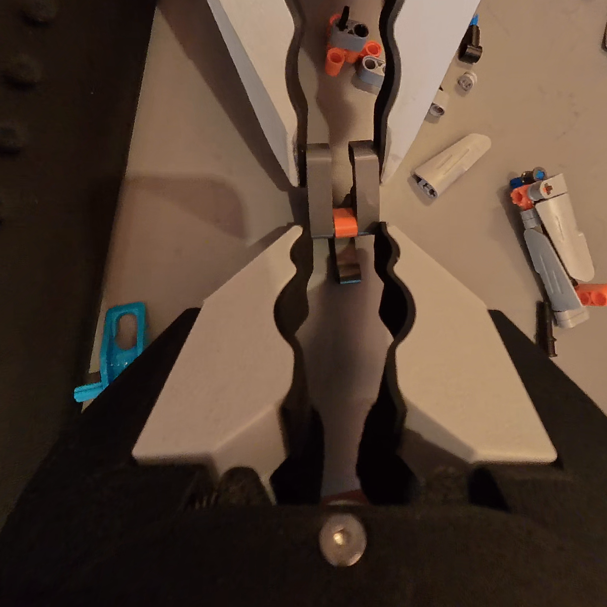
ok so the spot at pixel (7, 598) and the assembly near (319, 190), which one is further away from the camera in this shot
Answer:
the assembly near (319, 190)
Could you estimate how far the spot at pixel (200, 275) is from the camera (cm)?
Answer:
15.0 cm
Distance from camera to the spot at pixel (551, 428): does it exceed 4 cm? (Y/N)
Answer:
Y
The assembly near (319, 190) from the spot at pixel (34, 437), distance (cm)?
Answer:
11.0 cm
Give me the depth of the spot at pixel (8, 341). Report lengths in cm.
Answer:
12.2 cm
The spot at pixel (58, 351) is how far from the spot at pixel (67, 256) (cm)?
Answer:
2.9 cm
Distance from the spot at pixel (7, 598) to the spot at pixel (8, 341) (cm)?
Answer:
8.5 cm
